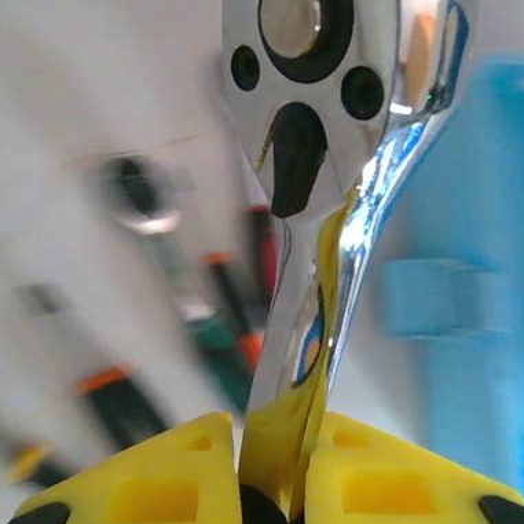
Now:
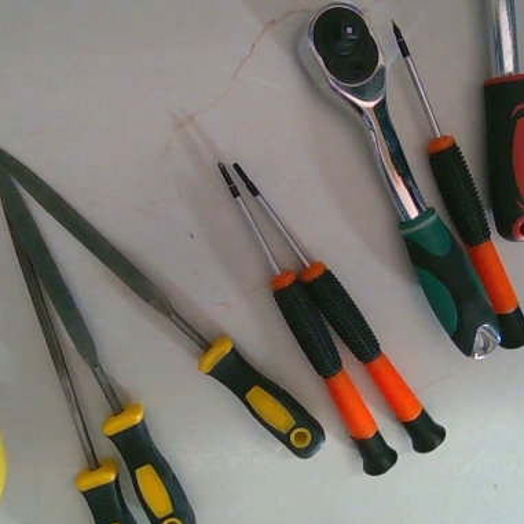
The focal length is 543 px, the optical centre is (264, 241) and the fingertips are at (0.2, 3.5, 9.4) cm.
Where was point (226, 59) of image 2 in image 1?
[29, 194]
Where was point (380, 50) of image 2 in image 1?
[166, 189]
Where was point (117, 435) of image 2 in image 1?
out of view
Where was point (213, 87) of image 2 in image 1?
[19, 217]
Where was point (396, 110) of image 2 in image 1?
[183, 234]
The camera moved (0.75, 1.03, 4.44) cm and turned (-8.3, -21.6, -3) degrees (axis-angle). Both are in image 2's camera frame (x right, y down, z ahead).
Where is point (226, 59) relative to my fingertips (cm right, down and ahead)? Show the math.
In image 1: (29, 194)
Lens distortion: small
Corrected for the turn = (29, 194) rotated by (8.3, 21.6, 3) degrees = (249, 113)
Parallax in y = 113 − 59 = 54 px
Pixels from centre = 113 − 241 = -128 px
Depth = (focal length × move down − pixels from centre × move ahead) ÷ parallax = (543 × 1.03 − (-128) × 4.44) ÷ 54 = (559.29 − (-568.32)) ÷ 54 = 1127.61 ÷ 54 = 20.9 cm
Right of the camera = (x − centre x) × depth ÷ focal length = (226 − 264) × 20.9 ÷ 543 = -1.5 cm
Down from the camera = (y − centre y) × depth ÷ focal length = (59 − 241) × 20.9 ÷ 543 = -7.0 cm
Offset = (right, down, depth) − fingertips = (-1.5, -7.0, 20.9) − (0.2, 3.5, 9.4) = (-1.7, -10.5, 11.5) cm
Would closing now pinch that exact spot? no
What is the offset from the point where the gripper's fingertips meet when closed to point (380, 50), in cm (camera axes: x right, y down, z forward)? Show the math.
In image 1: (166, 189)
Lens distortion: small
Corrected for the turn = (166, 189) rotated by (8.3, 21.6, 3) degrees = (379, 107)
Parallax in y = 107 − 50 = 57 px
Pixels from centre = 107 − 241 = -134 px
Depth = (focal length × move down − pixels from centre × move ahead) ÷ parallax = (543 × 1.03 − (-134) × 4.44) ÷ 57 = (559.29 − (-594.96)) ÷ 57 = 1154.25 ÷ 57 = 20.2 cm
Right of the camera = (x − centre x) × depth ÷ focal length = (380 − 264) × 20.2 ÷ 543 = 4.3 cm
Down from the camera = (y − centre y) × depth ÷ focal length = (50 − 241) × 20.2 ÷ 543 = -7.1 cm
Offset = (right, down, depth) − fingertips = (4.3, -7.1, 20.2) − (0.2, 3.5, 9.4) = (4.1, -10.6, 10.8) cm
Would closing now pinch that exact spot? no
